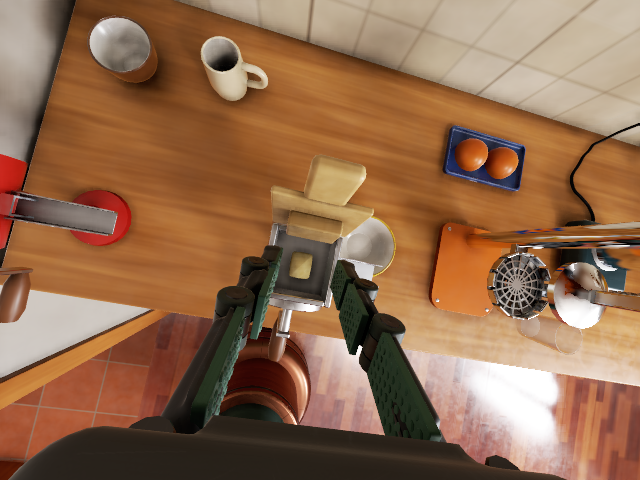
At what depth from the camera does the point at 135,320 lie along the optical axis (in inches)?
35.13

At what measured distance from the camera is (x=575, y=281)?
1.044 feet

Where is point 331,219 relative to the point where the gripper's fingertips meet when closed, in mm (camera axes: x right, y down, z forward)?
(17, -42, 10)

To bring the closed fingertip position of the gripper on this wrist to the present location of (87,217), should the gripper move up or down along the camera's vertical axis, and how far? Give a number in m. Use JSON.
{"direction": "up", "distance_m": 0.056}

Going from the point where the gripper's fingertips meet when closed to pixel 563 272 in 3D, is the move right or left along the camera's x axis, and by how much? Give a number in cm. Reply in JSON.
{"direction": "right", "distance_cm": 33.1}

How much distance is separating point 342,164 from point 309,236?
8.5cm

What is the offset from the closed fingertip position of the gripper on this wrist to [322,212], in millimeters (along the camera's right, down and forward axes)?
(10, -46, 2)

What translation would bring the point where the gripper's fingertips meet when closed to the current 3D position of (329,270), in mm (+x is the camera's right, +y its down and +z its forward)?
(18, 2, 70)

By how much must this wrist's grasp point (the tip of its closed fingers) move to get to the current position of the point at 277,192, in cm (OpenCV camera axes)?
(-1.8, -5.7, -1.6)

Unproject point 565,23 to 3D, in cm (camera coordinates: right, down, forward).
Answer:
(38.7, -34.1, 38.7)

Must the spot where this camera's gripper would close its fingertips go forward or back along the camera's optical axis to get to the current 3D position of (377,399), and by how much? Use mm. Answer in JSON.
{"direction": "back", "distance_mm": 70}

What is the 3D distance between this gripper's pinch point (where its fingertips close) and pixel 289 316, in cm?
14.3

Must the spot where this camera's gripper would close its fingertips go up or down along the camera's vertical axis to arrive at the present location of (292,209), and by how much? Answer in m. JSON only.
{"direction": "up", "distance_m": 0.049}

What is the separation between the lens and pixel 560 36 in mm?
407

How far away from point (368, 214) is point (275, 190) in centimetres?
6.1

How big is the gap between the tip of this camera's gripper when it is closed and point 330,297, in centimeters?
6.9

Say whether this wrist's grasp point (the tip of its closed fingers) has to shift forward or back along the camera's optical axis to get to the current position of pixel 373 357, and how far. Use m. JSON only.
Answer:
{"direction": "back", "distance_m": 0.057}

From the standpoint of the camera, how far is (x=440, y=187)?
1.801ft

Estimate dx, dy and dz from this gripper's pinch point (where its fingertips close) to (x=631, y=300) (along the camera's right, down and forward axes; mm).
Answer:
(358, 40, 108)
